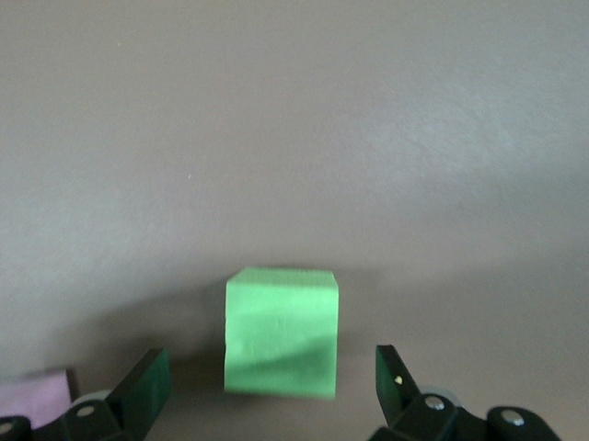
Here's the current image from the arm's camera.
pixel (513, 246) depth from viewpoint (cm) = 23.8
sensor-to-pixel (211, 15) distance (cm) = 24.4
lens-to-pixel (22, 345) distance (cm) = 25.9
pixel (304, 54) z-depth (cm) = 24.2
depth of pixel (40, 419) (cm) = 25.8
pixel (505, 194) z-depth (cm) = 23.8
depth to pixel (164, 328) (cm) = 25.1
